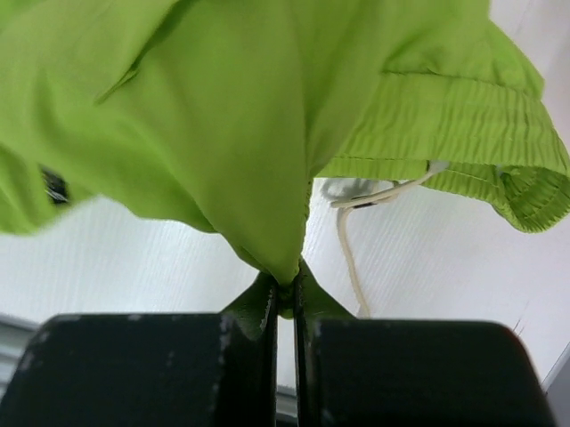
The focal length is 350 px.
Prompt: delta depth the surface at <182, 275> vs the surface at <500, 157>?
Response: approx. 4.1 in

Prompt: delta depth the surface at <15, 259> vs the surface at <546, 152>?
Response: approx. 3.6 in

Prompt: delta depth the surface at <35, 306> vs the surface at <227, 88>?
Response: approx. 5.9 in

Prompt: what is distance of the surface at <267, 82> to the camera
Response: approx. 6.9 in

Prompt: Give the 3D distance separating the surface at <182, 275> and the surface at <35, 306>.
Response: approx. 5.8 in

